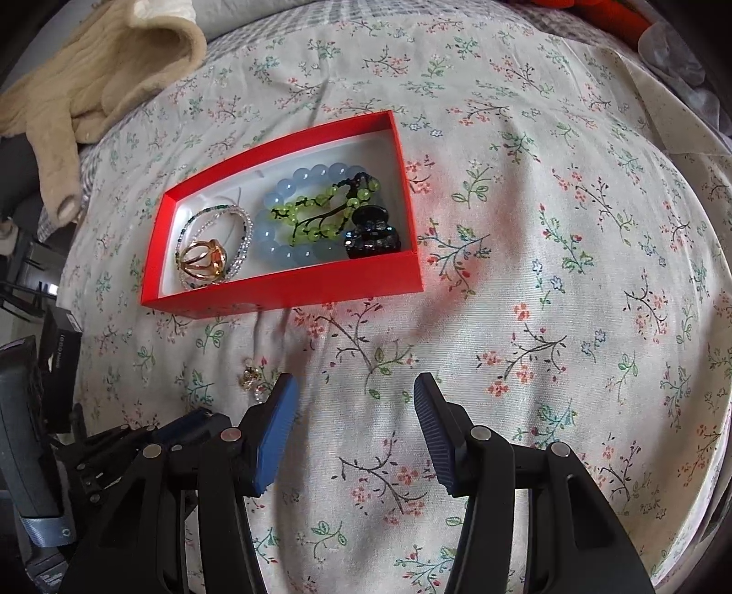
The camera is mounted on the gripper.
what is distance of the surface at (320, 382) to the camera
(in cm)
16 cm

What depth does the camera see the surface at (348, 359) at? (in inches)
6 in

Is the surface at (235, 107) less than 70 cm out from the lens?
Yep

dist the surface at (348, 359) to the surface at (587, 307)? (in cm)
15 cm

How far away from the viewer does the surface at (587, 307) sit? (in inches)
5 in

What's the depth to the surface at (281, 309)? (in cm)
19 cm

